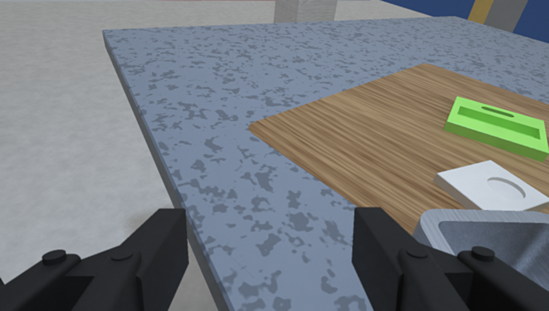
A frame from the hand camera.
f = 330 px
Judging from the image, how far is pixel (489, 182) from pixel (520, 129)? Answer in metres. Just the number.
0.139

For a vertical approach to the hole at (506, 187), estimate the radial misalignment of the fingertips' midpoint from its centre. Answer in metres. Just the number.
0.235

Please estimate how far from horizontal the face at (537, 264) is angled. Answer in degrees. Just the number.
90

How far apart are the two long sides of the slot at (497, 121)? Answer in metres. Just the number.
0.028

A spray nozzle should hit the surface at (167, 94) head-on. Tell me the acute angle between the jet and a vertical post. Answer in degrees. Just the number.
0

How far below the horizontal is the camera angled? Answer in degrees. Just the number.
35

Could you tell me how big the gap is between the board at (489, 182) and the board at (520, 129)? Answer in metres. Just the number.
0.049

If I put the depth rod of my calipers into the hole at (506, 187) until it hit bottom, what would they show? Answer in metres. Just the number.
0.003

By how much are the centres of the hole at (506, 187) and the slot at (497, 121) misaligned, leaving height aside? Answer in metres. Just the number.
0.128

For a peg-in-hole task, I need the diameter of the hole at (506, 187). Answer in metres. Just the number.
0.028

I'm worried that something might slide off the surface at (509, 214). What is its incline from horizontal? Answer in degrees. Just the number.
0

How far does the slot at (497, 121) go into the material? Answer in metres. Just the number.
0.010

